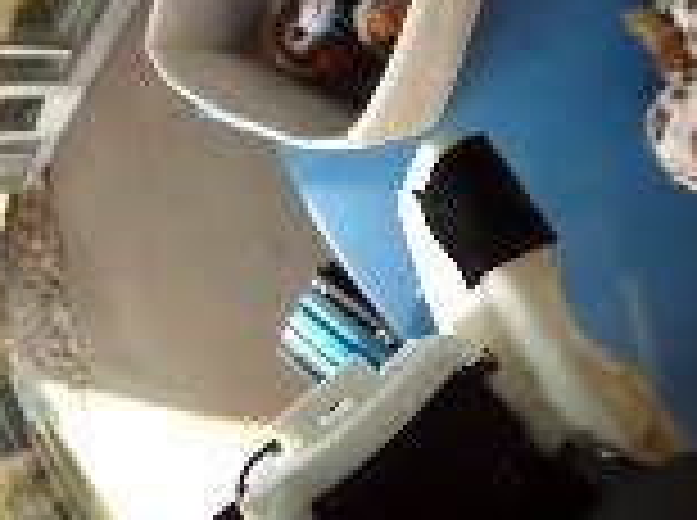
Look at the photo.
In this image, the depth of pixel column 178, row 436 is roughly 264 cm.
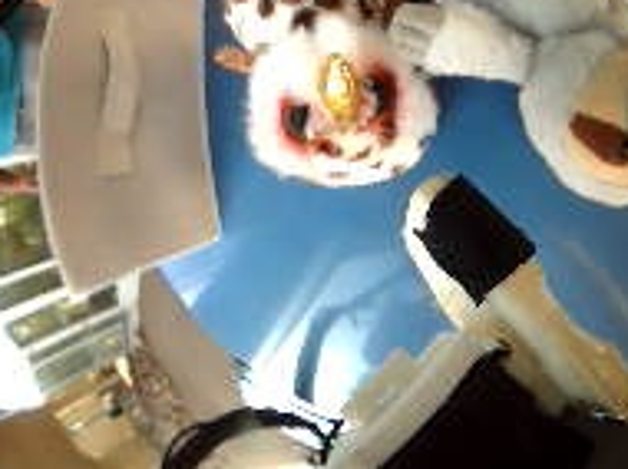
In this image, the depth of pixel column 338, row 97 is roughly 8 cm.
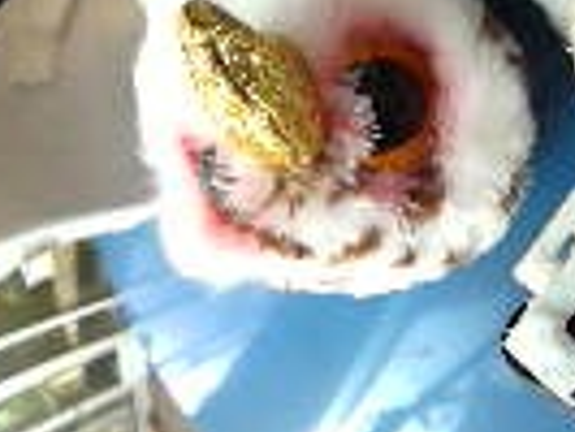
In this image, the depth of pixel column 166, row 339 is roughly 33 cm.
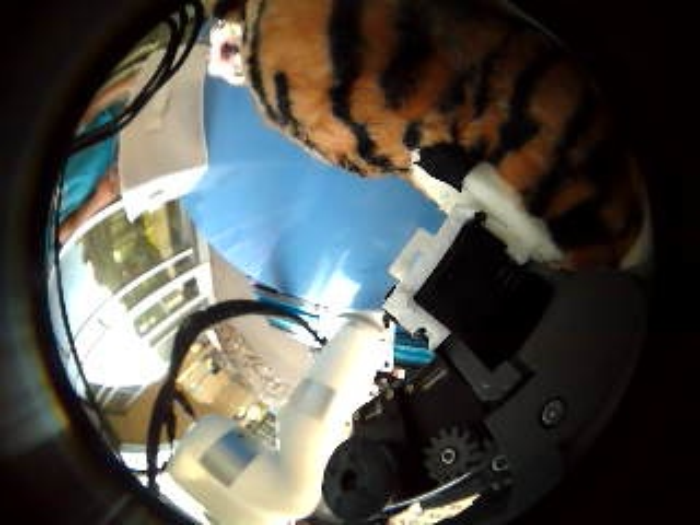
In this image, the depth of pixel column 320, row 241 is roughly 18 cm.
